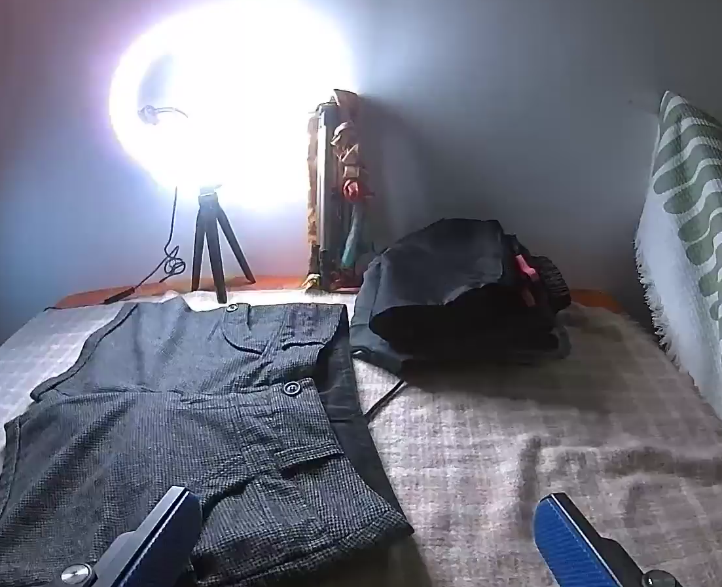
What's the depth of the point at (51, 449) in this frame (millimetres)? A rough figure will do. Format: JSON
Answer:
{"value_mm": 303}
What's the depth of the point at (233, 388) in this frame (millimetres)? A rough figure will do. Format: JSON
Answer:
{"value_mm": 415}
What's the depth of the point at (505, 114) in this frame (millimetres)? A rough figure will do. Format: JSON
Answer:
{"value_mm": 592}
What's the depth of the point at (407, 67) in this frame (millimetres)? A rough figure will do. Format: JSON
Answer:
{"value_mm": 578}
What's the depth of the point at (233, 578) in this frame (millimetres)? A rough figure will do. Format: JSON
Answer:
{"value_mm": 214}
